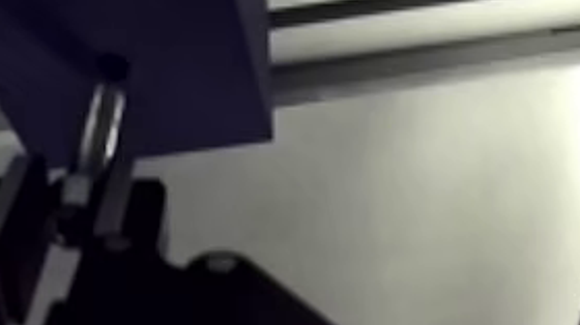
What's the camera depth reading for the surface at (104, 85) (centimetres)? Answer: It's roughly 19.9 centimeters from the lens.
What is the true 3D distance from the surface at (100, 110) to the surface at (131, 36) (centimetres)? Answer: approx 2.2 centimeters
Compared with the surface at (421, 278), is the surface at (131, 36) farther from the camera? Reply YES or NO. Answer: NO.
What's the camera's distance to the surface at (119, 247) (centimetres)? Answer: Estimated at 13.0 centimeters.
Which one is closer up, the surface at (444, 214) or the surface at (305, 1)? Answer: The surface at (305, 1), I think.
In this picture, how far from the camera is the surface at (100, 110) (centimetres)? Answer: 19.2 centimeters, roughly.
